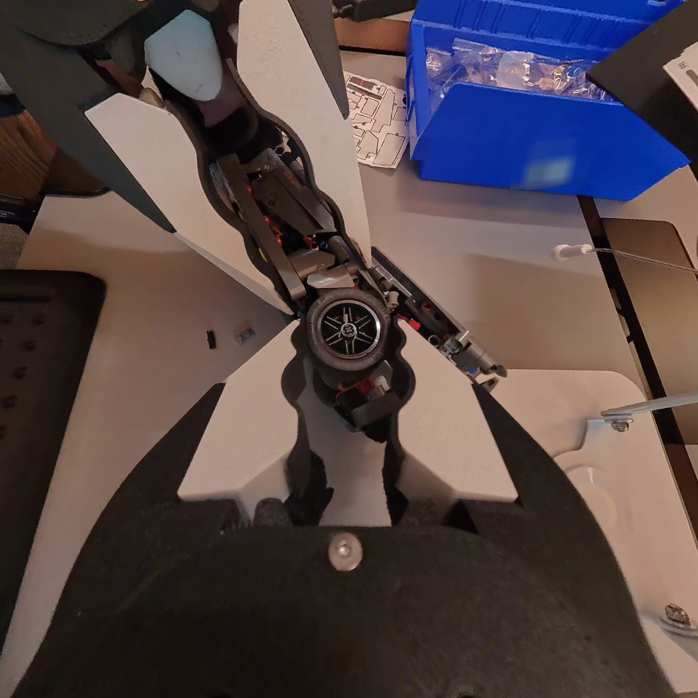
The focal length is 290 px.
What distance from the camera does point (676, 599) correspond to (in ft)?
0.711

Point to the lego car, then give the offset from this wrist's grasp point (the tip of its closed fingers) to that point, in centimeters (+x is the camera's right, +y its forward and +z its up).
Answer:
(302, 241), offset (-2.7, 1.6, 4.7)

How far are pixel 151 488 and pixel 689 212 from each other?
0.584 meters

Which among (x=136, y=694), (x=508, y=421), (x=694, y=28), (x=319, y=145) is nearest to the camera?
(x=136, y=694)

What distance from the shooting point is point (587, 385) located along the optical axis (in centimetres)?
26.9

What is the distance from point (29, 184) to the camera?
48.6 cm

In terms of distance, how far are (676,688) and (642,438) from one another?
0.167 m

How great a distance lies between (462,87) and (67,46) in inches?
10.55

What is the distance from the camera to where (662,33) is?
0.175 metres

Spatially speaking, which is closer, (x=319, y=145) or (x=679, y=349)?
(x=319, y=145)

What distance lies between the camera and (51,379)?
22.0 centimetres

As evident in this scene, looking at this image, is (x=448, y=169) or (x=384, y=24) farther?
(x=384, y=24)

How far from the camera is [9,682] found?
0.176 m

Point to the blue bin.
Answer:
(529, 151)

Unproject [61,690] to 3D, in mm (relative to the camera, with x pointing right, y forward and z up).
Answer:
(-36, 37, -43)

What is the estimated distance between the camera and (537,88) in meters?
0.370

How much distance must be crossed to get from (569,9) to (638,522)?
1.773 feet

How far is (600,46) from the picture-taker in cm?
36.6

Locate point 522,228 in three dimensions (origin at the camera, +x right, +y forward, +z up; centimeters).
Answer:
(19.5, 33.0, 13.6)
